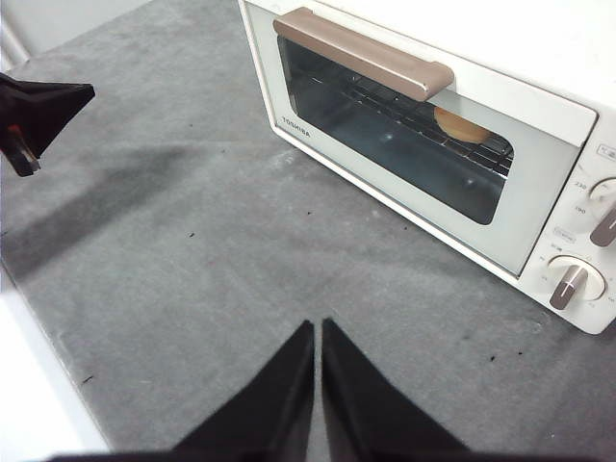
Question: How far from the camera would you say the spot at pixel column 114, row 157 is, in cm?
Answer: Depth: 52.9 centimeters.

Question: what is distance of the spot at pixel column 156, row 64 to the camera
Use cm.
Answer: Roughly 64.3 centimeters.

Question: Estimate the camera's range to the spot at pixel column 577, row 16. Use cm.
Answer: Roughly 24.3 centimeters from the viewpoint.

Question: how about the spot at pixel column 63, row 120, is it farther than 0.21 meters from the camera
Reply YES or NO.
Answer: YES

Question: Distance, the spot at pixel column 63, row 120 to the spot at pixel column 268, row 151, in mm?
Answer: Best guess: 205 millimeters.

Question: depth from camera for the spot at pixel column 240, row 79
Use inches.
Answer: The depth is 23.5 inches.

